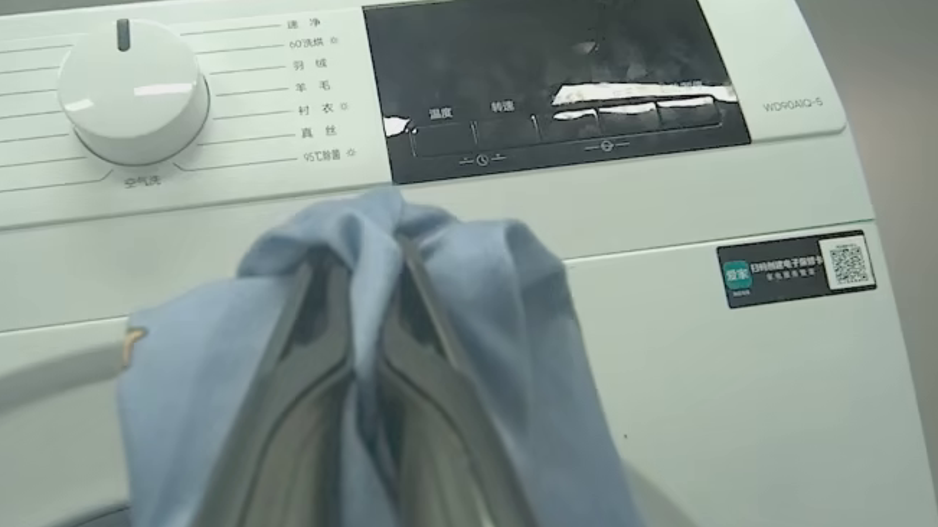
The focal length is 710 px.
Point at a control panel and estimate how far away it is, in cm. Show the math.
Position in the image: (561, 78)
Edges: (377, 96), (723, 58)
Size in the image = sqrt((723 - 377)^2 + (96 - 58)^2) = 348 px
Physical size ≈ 15.8 cm
Depth = focal length * physical size / size in the image = 710 * 15.8 / 348 = 32.2 cm
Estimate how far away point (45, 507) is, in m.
0.261
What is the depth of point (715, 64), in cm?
31.7
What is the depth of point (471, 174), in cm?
28.8
